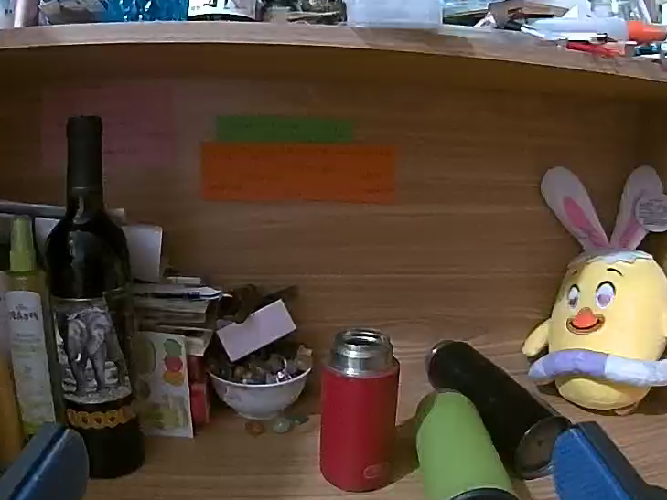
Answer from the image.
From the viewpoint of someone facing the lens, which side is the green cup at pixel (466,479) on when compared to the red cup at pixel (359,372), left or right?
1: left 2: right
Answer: 1
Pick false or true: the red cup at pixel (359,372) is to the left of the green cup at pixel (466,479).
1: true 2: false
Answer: 1
